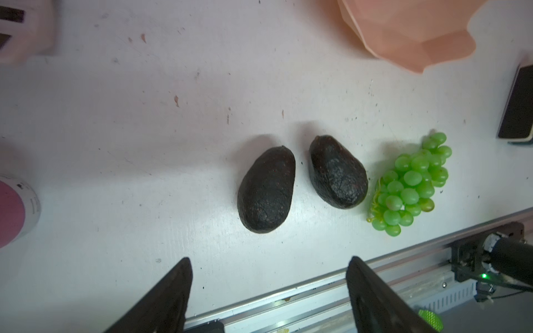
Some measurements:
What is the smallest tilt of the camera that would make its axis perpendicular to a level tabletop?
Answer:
16 deg
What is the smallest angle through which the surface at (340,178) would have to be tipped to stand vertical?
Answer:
76 deg
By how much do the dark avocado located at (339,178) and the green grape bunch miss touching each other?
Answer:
49mm
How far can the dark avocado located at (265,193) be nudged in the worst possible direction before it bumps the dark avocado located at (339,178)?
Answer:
25mm
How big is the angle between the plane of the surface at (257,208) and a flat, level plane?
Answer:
17 deg
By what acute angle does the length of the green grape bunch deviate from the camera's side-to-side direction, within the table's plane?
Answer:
41 deg
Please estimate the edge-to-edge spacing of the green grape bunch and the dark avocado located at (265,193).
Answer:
131mm
